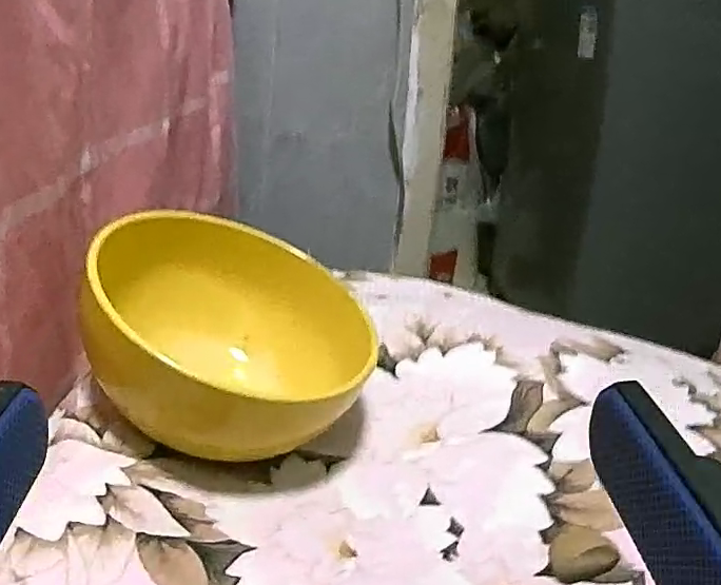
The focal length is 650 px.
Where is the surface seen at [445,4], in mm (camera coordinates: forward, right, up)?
(665, 99, 316)

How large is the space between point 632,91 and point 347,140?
62.0cm

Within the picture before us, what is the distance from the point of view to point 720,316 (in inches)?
48.57

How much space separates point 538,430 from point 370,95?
0.481 meters

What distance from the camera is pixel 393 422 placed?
1.078 ft

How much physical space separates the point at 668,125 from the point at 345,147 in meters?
0.694

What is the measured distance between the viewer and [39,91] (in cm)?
23.8

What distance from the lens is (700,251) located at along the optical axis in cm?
117.3

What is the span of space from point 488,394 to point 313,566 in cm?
14.8

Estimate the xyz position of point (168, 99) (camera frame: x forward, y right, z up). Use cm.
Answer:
(40.1, -12.7, 12.6)

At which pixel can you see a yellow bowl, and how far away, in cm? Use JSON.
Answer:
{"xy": [230, 336], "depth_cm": 34.9}

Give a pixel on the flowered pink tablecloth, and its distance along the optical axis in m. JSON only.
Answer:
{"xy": [414, 547], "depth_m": 0.260}

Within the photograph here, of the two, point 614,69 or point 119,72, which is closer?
point 119,72

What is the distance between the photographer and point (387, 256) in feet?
2.559

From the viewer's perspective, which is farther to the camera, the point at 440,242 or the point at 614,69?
the point at 440,242

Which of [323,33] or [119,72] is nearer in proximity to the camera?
[119,72]

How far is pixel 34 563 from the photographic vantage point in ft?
0.634

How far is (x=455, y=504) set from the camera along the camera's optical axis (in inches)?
11.31

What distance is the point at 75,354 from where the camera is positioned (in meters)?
0.306
